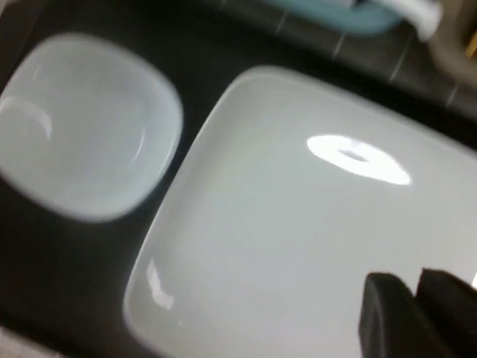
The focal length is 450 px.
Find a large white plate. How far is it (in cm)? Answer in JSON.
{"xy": [85, 127], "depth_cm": 33.9}
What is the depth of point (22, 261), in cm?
33.9
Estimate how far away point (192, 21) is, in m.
0.34
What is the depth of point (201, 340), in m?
0.33
